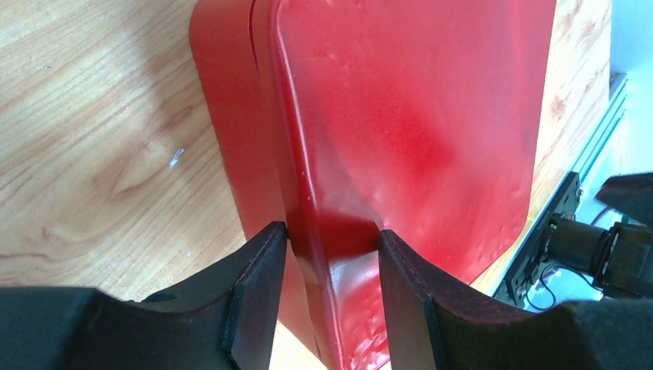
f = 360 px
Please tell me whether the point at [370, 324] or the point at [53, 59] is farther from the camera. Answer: That would be the point at [370, 324].
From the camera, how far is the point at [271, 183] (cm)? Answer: Looks like 13.9 centimeters.
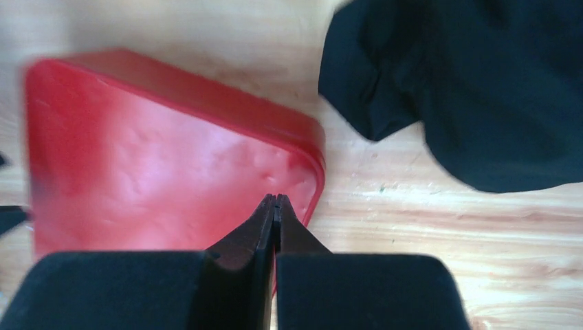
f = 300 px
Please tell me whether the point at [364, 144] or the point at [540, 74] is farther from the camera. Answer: That would be the point at [364, 144].
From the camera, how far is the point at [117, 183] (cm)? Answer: Looks like 18.3 centimeters.
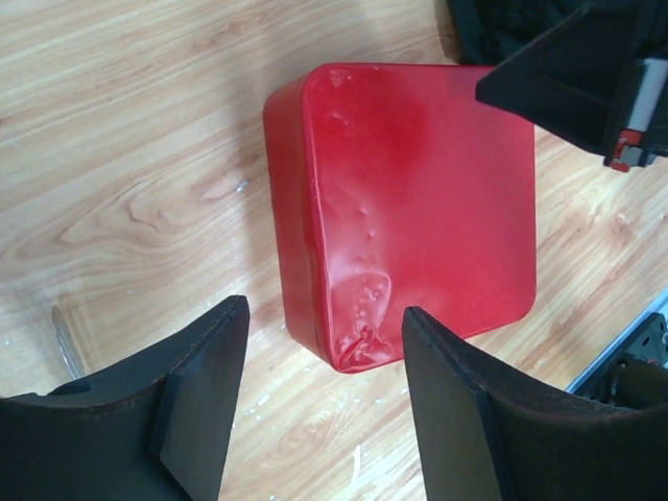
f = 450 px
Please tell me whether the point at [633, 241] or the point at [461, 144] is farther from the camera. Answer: That would be the point at [633, 241].
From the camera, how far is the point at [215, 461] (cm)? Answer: Looks like 11.0 centimeters.
